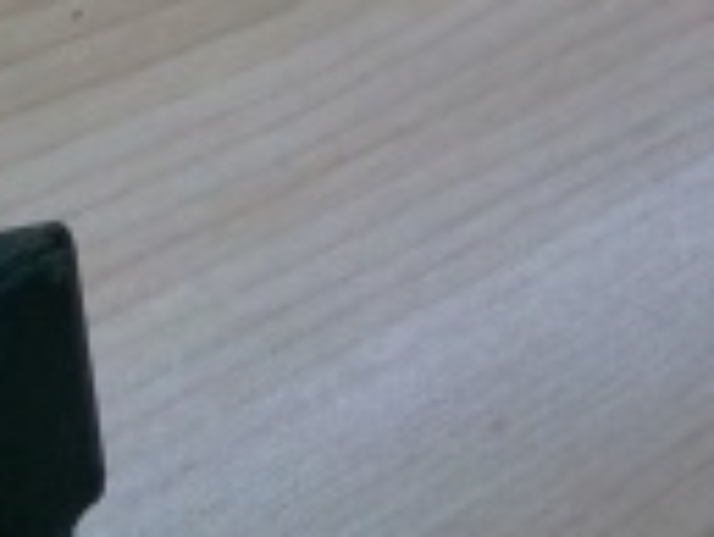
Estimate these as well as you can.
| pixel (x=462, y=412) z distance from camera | 147 mm |
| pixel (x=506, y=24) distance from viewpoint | 177 mm |
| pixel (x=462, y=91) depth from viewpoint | 171 mm |
